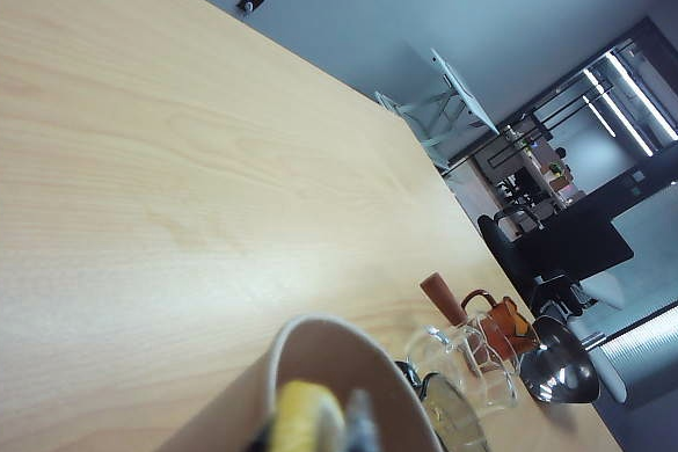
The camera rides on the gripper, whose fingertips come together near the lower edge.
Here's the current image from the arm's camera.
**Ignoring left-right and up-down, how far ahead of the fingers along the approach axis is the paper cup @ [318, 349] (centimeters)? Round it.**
roughly 5 centimeters

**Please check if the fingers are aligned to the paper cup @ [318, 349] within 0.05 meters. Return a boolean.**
true

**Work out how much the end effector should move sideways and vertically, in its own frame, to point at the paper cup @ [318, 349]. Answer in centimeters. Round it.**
1 centimeter to the left and 3 centimeters down

